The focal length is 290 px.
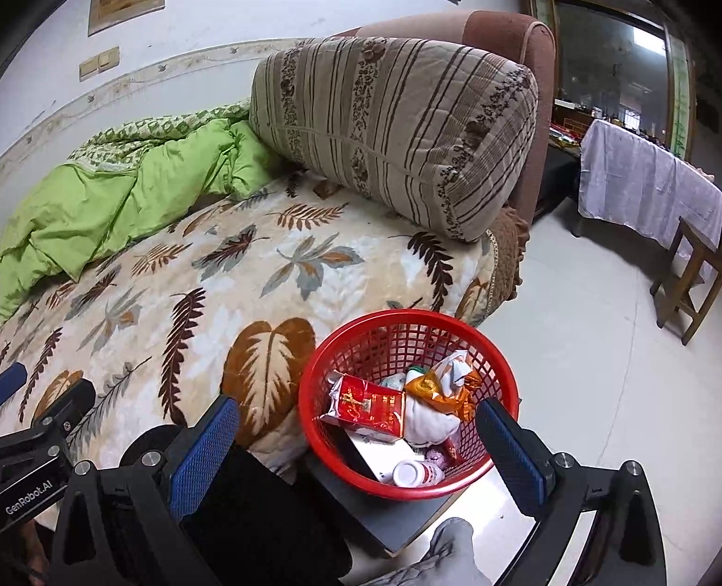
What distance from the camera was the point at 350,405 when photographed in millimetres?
266

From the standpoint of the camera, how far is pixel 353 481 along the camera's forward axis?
179mm

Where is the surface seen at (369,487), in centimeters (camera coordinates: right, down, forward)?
(0.6, 14.3, 17.5)

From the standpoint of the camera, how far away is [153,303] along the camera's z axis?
0.382 meters

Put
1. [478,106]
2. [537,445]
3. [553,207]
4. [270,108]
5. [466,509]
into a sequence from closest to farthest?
[537,445] < [478,106] < [466,509] < [270,108] < [553,207]

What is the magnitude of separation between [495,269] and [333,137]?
0.435 meters

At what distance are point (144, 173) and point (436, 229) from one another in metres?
0.807

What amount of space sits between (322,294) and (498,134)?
323 mm

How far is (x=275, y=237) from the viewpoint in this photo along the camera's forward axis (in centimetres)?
50.6

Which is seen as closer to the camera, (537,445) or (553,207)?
(537,445)

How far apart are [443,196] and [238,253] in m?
0.355

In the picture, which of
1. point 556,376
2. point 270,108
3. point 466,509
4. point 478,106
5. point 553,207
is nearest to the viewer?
point 478,106

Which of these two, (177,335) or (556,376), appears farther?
(556,376)

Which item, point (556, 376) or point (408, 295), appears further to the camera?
point (556, 376)

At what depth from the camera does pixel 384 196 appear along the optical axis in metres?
0.533

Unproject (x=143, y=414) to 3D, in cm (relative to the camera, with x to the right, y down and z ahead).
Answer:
(-24.3, 13.0, 22.8)

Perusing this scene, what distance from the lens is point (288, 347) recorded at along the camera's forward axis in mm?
310

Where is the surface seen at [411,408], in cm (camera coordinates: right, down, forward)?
(5.4, 12.2, 28.3)

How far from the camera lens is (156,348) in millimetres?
300

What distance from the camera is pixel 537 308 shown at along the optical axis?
0.945 metres

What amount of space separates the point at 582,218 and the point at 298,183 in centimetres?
164.7

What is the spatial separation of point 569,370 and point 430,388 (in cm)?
75.5

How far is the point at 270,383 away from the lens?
0.922ft
